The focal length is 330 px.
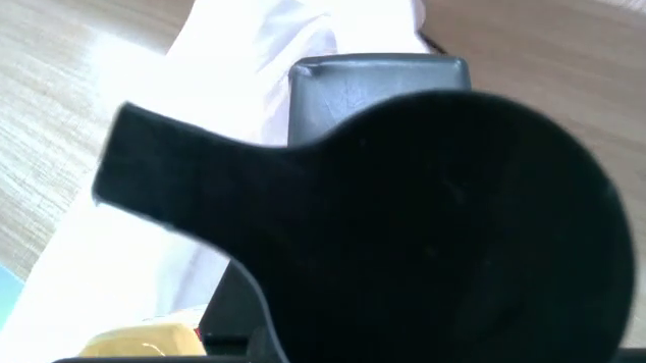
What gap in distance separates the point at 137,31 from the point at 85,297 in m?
0.283

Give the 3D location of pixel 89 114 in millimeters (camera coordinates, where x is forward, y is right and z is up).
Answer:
(353, -248, 71)

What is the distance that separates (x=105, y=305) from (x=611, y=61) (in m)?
0.479

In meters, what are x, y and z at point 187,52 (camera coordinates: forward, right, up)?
(0.348, -0.141, 0.135)

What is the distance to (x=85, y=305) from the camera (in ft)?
0.969

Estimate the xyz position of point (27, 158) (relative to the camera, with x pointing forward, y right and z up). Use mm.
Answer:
(351, -313, 24)

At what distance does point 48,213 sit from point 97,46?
0.192 metres

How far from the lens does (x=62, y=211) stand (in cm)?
32.7

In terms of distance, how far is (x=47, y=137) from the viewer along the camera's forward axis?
0.355 metres

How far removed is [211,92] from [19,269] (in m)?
0.250

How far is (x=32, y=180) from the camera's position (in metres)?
0.343

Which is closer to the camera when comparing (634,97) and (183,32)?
(634,97)

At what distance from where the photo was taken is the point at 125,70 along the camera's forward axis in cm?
36.1

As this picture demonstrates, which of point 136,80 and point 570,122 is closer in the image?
point 570,122

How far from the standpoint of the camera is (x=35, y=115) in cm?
36.5

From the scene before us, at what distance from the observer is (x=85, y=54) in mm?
376

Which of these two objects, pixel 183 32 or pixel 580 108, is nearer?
pixel 580 108

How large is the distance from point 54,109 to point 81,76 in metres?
0.045

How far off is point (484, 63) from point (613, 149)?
0.120m

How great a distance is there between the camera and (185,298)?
277 millimetres

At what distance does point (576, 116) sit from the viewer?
0.881 ft
